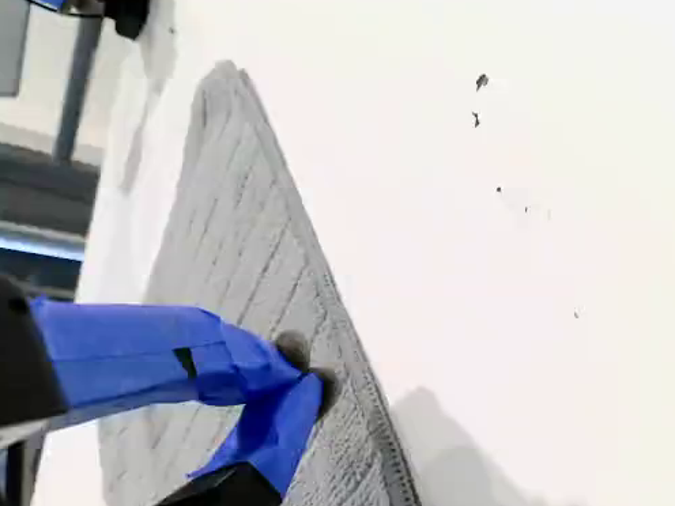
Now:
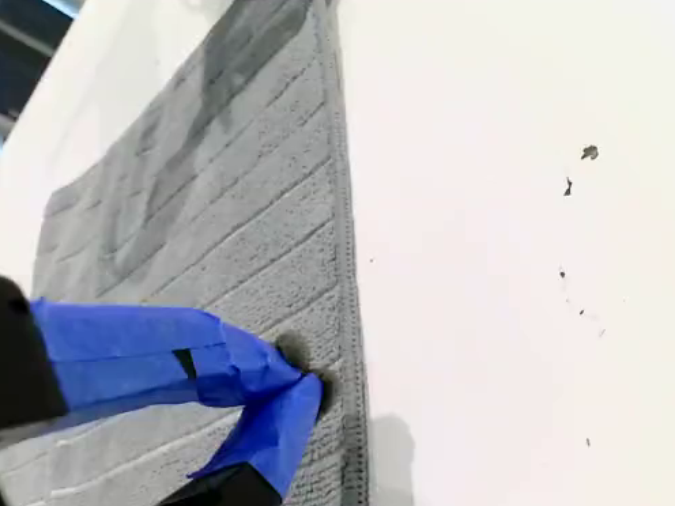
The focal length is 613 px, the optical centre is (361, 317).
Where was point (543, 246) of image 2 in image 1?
[475, 177]
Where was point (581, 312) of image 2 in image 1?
[524, 210]
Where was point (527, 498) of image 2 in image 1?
[544, 398]
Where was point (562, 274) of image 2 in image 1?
[498, 189]
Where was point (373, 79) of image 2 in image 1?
[306, 139]
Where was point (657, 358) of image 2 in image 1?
[600, 205]
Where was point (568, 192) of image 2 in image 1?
[477, 123]
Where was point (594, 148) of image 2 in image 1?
[484, 77]
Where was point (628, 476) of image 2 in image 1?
[619, 322]
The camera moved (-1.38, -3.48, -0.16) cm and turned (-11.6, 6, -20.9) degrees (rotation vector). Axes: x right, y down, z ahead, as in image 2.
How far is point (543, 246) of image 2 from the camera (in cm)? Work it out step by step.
Same point in image 1: (475, 177)
Lens distortion: small
Without the rotation = (475, 177) rotated by (11.6, -6, 20.9) degrees = (483, 87)
Shift in y = 87 - 246 = -159 px
Pixels from centre = 87 - 317 = -230 px
Depth = (focal length * move down - pixels from centre * move ahead) / shift = (613 * (-3.48) - (-230) * (-0.16)) / (-159) = (-2133.24 - 36.8) / (-159) = -2170.04 / (-159) = 13.6 cm
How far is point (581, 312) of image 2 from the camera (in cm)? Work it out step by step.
Same point in image 1: (524, 210)
Lens distortion: small
Without the rotation = (524, 210) rotated by (11.6, -6, 20.9) degrees = (515, 140)
Shift in y = 140 - 312 = -172 px
Pixels from centre = 140 - 317 = -177 px
Depth = (focal length * move down - pixels from centre * move ahead) / shift = (613 * (-3.48) - (-177) * (-0.16)) / (-172) = (-2133.24 - 28.32) / (-172) = -2161.56 / (-172) = 12.6 cm
